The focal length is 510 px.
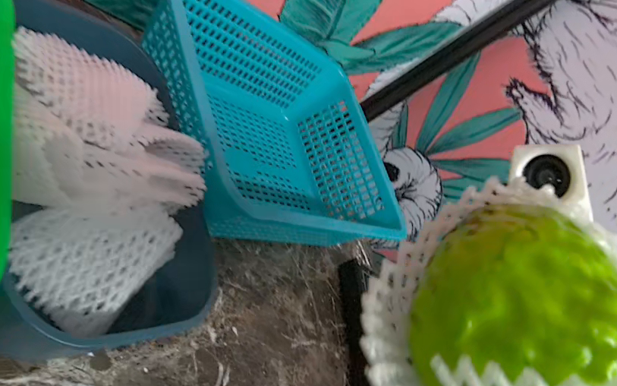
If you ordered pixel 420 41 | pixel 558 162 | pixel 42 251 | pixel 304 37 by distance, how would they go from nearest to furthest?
pixel 558 162 → pixel 42 251 → pixel 304 37 → pixel 420 41

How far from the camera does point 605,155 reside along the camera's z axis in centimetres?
71.2

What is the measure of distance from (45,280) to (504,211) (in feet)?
0.942

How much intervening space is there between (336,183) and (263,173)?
0.398ft

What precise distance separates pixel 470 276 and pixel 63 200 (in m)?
0.232

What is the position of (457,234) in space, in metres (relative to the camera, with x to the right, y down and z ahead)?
(0.048, 0.012, 0.164)

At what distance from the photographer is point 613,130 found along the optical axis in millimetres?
710

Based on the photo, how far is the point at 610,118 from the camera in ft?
2.348

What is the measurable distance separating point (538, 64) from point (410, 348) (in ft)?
2.429

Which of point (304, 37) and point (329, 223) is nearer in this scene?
point (329, 223)

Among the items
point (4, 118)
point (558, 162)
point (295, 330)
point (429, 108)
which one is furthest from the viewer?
point (429, 108)

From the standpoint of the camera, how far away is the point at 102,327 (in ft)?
1.120

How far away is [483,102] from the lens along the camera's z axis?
2.709 feet

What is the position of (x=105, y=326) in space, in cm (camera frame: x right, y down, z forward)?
(-13.4, 8.2, 34.4)

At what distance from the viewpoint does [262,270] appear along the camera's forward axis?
0.562 m

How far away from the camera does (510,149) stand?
0.790m

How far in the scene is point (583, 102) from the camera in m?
0.739

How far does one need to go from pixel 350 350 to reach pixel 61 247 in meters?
0.391

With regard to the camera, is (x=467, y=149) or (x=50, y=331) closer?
(x=50, y=331)

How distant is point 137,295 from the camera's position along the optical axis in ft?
1.319

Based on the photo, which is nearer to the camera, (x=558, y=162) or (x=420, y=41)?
(x=558, y=162)

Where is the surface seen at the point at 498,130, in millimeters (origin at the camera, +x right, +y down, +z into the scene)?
(303, -94, 804)

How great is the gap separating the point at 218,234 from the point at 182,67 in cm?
15.6
